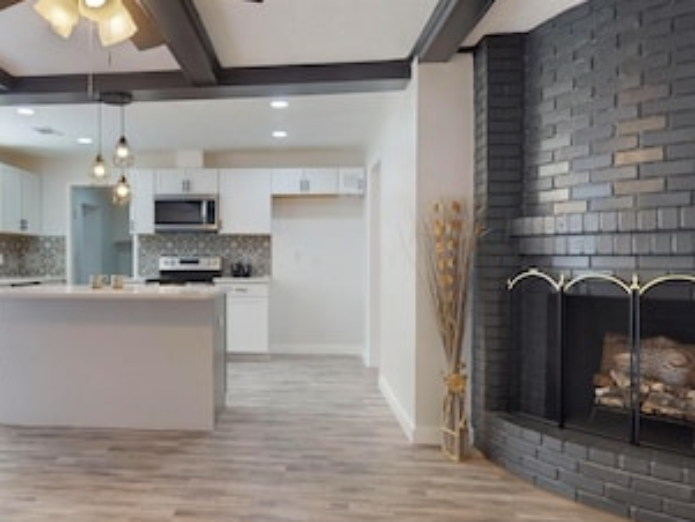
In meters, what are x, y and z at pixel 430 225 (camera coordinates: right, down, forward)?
(0.47, -0.22, 3.68)

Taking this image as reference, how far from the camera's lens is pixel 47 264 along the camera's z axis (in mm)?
6710

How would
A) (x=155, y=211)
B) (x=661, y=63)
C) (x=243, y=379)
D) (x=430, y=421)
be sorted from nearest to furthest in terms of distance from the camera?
(x=661, y=63)
(x=430, y=421)
(x=243, y=379)
(x=155, y=211)

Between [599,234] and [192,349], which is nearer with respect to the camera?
[599,234]

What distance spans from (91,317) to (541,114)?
10.1ft

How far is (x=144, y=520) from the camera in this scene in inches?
96.9

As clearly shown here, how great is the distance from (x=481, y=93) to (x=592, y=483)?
219 centimetres

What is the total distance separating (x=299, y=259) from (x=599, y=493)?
172 inches

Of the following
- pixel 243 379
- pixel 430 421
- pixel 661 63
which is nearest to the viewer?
pixel 661 63

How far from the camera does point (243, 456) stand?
11.0ft

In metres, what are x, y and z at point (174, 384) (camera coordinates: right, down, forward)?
(-1.20, 0.84, 3.77)

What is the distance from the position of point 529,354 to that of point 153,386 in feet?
7.81

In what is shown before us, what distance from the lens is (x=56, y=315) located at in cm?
371

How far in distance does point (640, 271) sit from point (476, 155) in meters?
1.17

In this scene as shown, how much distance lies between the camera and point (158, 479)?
2.93m

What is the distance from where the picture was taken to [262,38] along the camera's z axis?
3355mm

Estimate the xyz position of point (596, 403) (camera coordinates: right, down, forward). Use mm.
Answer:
(1277, 756, 3322)

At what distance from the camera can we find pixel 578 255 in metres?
3.18

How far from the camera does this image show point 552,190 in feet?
11.0

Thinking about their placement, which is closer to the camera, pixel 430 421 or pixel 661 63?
pixel 661 63

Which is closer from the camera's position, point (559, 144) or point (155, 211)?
point (559, 144)

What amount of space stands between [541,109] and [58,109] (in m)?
3.64

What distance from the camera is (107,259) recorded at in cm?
713
